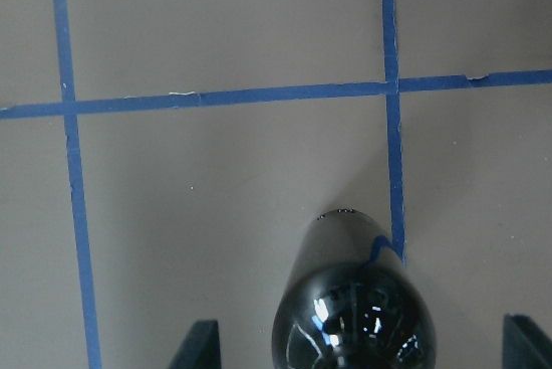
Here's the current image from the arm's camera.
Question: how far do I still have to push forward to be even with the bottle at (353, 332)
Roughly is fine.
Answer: ~2 centimeters

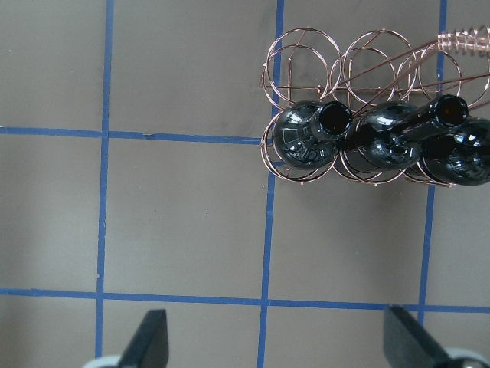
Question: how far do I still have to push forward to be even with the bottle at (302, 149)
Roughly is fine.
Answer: ~19 centimeters

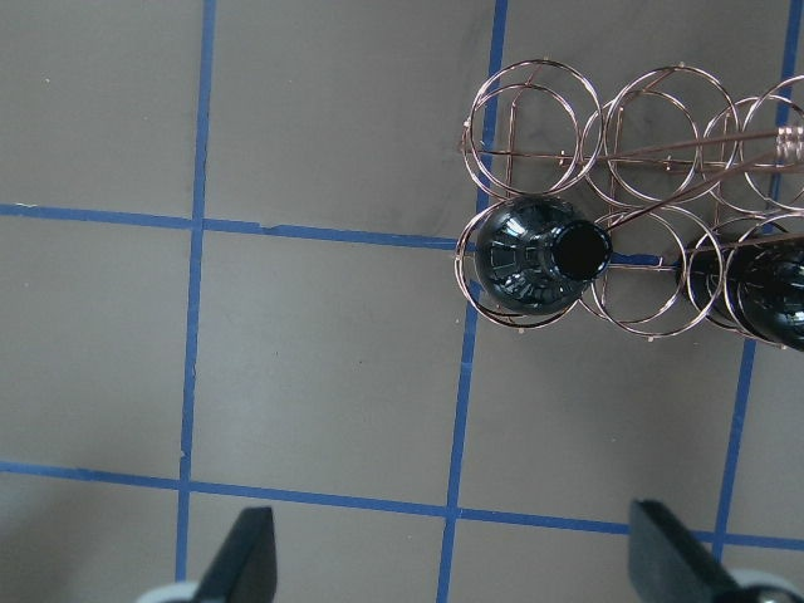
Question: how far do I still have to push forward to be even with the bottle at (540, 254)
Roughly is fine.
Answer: ~11 centimeters

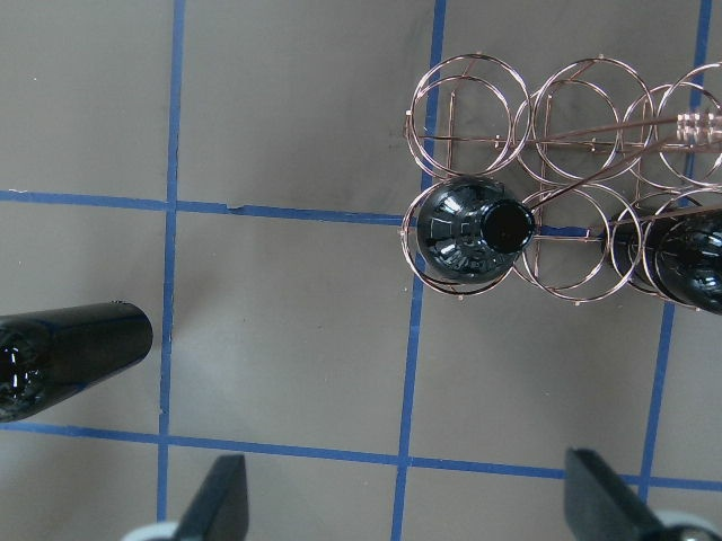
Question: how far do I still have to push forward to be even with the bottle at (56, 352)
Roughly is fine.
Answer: ~20 centimeters

